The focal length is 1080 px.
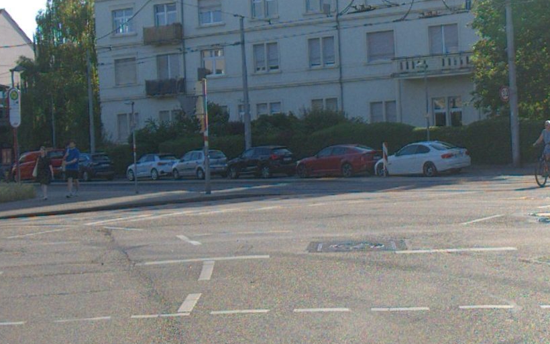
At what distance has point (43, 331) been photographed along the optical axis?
896cm

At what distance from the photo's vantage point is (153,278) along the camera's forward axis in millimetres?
11756

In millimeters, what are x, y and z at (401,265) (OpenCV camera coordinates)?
(1392, 981, 11900)

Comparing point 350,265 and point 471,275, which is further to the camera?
point 350,265

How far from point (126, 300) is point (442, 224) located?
23.5 feet

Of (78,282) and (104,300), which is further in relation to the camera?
(78,282)

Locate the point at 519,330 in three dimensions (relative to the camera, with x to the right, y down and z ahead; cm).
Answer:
(186, 116, 821)

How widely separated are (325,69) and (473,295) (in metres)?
62.9

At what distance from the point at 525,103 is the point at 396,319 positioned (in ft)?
147

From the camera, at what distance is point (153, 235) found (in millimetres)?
16425

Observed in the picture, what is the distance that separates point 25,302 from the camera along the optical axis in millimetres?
10571

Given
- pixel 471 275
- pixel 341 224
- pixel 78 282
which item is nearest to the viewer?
pixel 471 275

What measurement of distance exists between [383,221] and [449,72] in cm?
4958

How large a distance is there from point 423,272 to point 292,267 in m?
1.56

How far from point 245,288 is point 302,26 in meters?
63.1

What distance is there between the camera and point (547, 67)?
47.2 meters

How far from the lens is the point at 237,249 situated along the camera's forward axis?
14.1 m

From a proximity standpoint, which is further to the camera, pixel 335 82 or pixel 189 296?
pixel 335 82

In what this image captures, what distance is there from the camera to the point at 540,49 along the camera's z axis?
47348 millimetres

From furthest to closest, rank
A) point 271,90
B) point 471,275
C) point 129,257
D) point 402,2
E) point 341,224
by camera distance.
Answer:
point 271,90, point 402,2, point 341,224, point 129,257, point 471,275

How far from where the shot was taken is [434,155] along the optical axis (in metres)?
44.3

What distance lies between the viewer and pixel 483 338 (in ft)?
25.9

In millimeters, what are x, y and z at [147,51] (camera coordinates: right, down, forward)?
(-9326, -8463, 79937)
